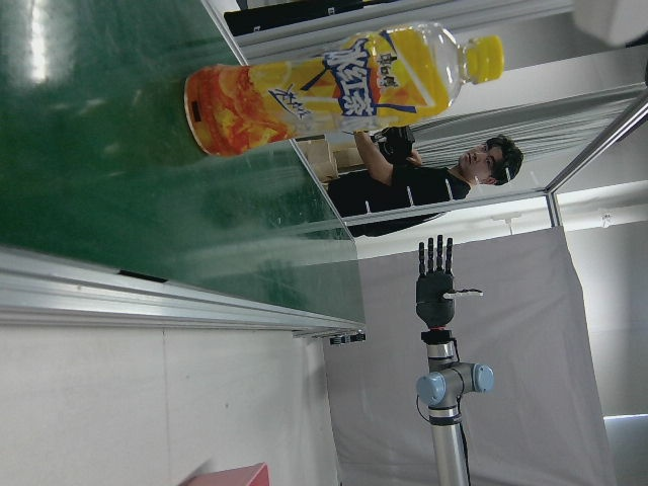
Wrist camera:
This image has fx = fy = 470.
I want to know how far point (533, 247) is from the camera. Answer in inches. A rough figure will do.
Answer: ~66 inches.
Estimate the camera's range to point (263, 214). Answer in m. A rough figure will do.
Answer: ~0.48 meters.
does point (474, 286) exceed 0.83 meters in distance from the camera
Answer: Yes.
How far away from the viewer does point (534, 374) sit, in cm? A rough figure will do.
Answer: ~160 centimeters.
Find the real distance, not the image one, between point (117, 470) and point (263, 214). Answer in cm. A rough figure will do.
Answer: ~32 centimeters.
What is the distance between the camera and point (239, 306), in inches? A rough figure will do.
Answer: ~15 inches.
